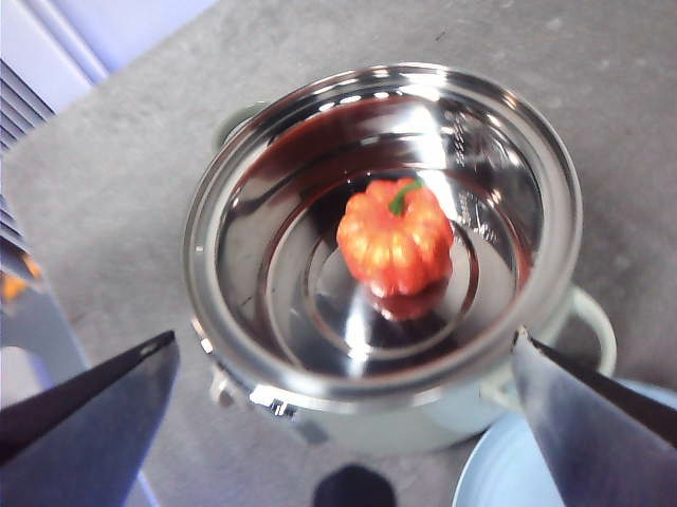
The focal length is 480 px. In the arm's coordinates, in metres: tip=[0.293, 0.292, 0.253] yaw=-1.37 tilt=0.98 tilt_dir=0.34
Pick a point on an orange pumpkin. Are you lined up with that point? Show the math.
Orange pumpkin: pixel (394, 238)
Where the gripper would land if it went straight down: (408, 482)
Gap right in the picture ≈ 0.007 m (as if seen from straight overhead; perspective puts the point's pixel left of the landing spot)
Gap up in the picture ≈ 0.127 m
Picture right, in the arm's axes = (cos(yaw), sin(yaw)) = (cos(-1.37), sin(-1.37)) = (0.199, -0.980)
Picture up, in the arm's axes = (-sin(yaw), cos(yaw)) = (0.980, 0.199)
Move = gap right × picture right + gap up × picture up = 0.007 × (0.199, -0.980) + 0.127 × (0.980, 0.199) = (0.126, 0.018) m
Goal = tip + move = (0.293, 0.292) + (0.126, 0.018) = (0.419, 0.310) m
Length of the move = √(0.126² + 0.018²) = 0.127 m
Lined up (within 0.02 m)? 0.127 ≥ 0.02, so no
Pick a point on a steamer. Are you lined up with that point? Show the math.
Steamer: pixel (550, 211)
Where the gripper would land if it went straight down: (408, 482)
Gap right in the picture ≈ 0.093 m
Gap up in the picture ≈ 0.113 m
Picture right, in the arm's axes = (cos(yaw), sin(yaw)) = (cos(-1.37), sin(-1.37)) = (0.199, -0.980)
Picture up, in the arm's axes = (-sin(yaw), cos(yaw)) = (0.980, 0.199)
Move = gap right × picture right + gap up × picture up = 0.093 × (0.199, -0.980) + 0.113 × (0.980, 0.199) = (0.129, -0.069) m
Goal = tip + move = (0.293, 0.292) + (0.129, -0.069) = (0.422, 0.223) m
Length of the move = √(0.129² + (-0.069)²) = 0.146 m
Lined up (within 0.02 m)? 0.146 ≥ 0.02, so no
